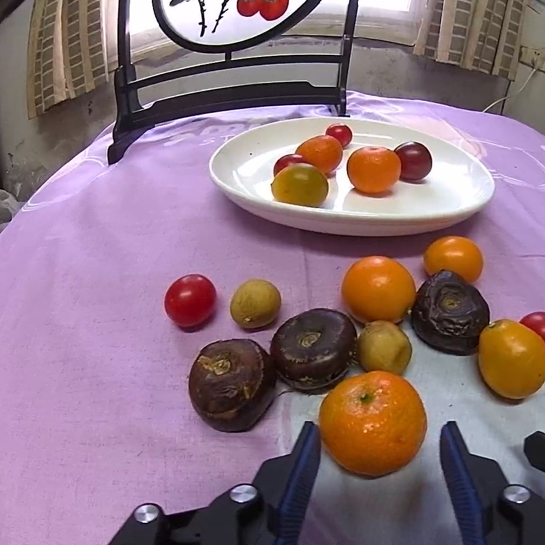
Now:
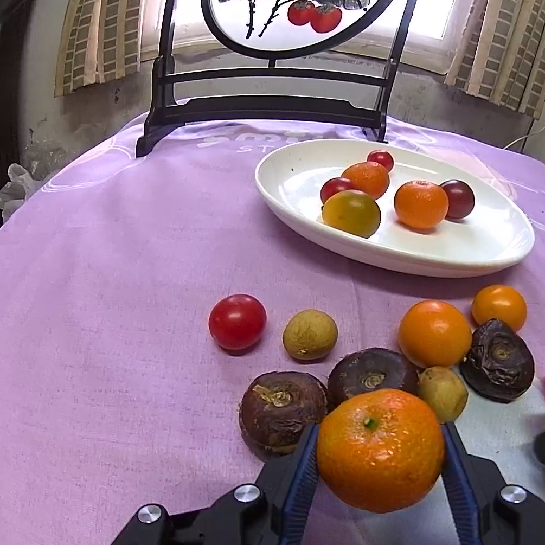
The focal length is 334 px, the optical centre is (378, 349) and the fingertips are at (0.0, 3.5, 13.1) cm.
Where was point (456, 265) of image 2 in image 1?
[407, 221]
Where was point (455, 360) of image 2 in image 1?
[399, 313]
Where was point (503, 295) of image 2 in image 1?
[455, 246]
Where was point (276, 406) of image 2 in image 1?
[216, 374]
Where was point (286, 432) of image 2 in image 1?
[222, 398]
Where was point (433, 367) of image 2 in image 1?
[374, 322]
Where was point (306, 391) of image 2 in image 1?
[243, 356]
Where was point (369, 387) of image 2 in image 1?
[305, 346]
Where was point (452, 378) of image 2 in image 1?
[390, 330]
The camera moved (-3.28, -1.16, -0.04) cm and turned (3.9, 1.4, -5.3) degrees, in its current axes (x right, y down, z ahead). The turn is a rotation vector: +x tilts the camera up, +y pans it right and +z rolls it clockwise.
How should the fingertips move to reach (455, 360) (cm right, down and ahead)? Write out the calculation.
Match in image 1: (399, 313)
Lens distortion: small
Without the rotation = (399, 313) rotated by (-3.9, -1.4, 5.3) degrees = (393, 338)
Shift in x = 393 - 455 = -62 px
Pixels from centre = 393 - 378 = 15 px
Depth = (focal length · move right - pixels from centre · move ahead) / shift = (334 · (-3.28) - 15 · (-0.04)) / (-62) = (-1095.52 - (-0.6)) / (-62) = -1094.92 / (-62) = 17.7 cm
Right of the camera = (x - centre x) · depth / focal length = (455 - 378) · 17.7 / 334 = 4.1 cm
Down from the camera = (y - centre y) · depth / focal length = (360 - 349) · 17.7 / 334 = 0.6 cm
From the fingertips = (right, down, depth) - fingertips = (4.1, 0.6, 17.7) - (0.0, 3.5, 13.1) = (4.1, -2.9, 4.6) cm
Between the fingers? no
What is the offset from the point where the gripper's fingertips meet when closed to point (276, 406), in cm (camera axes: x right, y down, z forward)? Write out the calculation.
Match in image 1: (216, 374)
Lens distortion: too large to triangulate
Depth ≈ 13.0 cm
Right of the camera ≈ -4.2 cm
Down from the camera ≈ 2.3 cm
From the fingertips = (right, down, depth) - fingertips = (-4.2, 2.3, 13.0) - (0.0, 3.5, 13.1) = (-4.2, -1.2, -0.1) cm
Between the fingers? maybe
